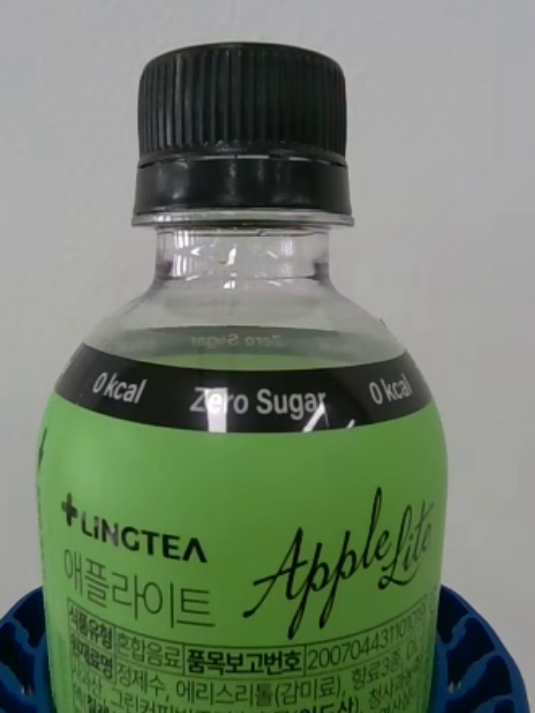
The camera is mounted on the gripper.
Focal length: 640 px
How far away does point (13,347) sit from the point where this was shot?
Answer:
Somewhere near 191 mm.
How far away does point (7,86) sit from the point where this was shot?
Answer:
Somewhere near 174 mm.
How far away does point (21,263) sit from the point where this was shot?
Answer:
Somewhere near 186 mm.
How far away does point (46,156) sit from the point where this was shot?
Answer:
Somewhere near 179 mm.
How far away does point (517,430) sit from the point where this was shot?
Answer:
Somewhere near 199 mm.
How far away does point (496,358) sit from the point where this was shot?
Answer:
Somewhere near 194 mm.
